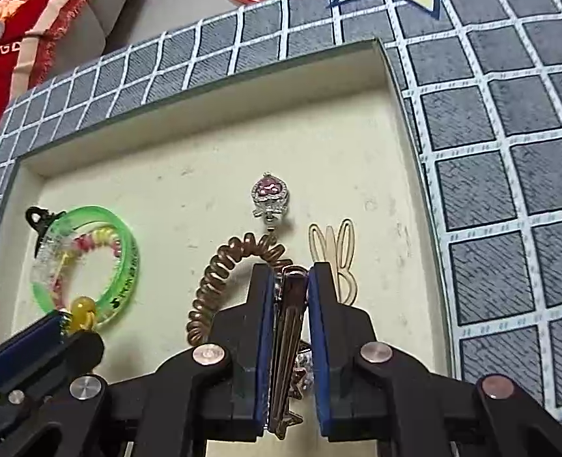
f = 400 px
In this picture, how far from the camera is the spot at (79, 320)? Use cm. Tell me briefly. Answer: Close to 16.4 cm.
I need to know: is the spot at (28, 240) over 60 cm from the camera? Answer: nope
From where this photo was taken, how far away is the spot at (234, 213)? Use cm. Tell me briefly. Answer: That's 21.0 cm.
